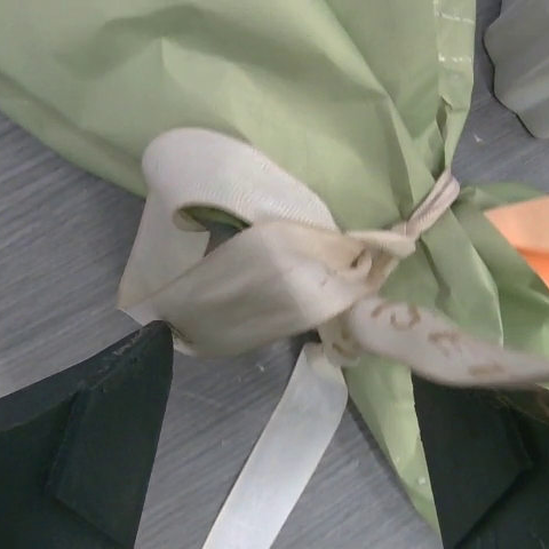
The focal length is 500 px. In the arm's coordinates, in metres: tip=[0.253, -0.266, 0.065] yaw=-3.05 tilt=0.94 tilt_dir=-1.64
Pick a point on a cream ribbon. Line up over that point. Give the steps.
Cream ribbon: pixel (270, 280)
Going straight down, the gripper lands at: (264, 328)
Gap right in the picture ≈ -0.010 m
Gap up in the picture ≈ 0.016 m
Picture right, in the arm's axes = (cos(yaw), sin(yaw)) = (cos(-3.05), sin(-3.05)) = (-0.996, -0.091)
Picture up, in the arm's axes = (-sin(yaw), cos(yaw)) = (0.091, -0.996)
Move = gap right × picture right + gap up × picture up = -0.010 × (-0.996, -0.091) + 0.016 × (0.091, -0.996) = (0.011, -0.015) m
Goal = tip + move = (0.253, -0.266) + (0.011, -0.015) = (0.264, -0.281) m
Distance to move = √(0.011² + (-0.015)²) = 0.019 m
Lined up before the move (within 0.02 m)? 0.019 < 0.02, so yes
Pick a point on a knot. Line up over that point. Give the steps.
Knot: pixel (390, 238)
Going straight down, the gripper lands at: (264, 328)
Gap right in the picture ≈ 0.025 m
Gap up in the picture ≈ 0.028 m
Picture right, in the arm's axes = (cos(yaw), sin(yaw)) = (cos(-3.05), sin(-3.05)) = (-0.996, -0.091)
Picture up, in the arm's axes = (-sin(yaw), cos(yaw)) = (0.091, -0.996)
Move = gap right × picture right + gap up × picture up = 0.025 × (-0.996, -0.091) + 0.028 × (0.091, -0.996) = (-0.022, -0.030) m
Goal = tip + move = (0.253, -0.266) + (-0.022, -0.030) = (0.231, -0.296) m
Distance to move = √((-0.022)² + (-0.030)²) = 0.037 m
Lined up before the move (within 0.02 m)? 0.037 ≥ 0.02, so no
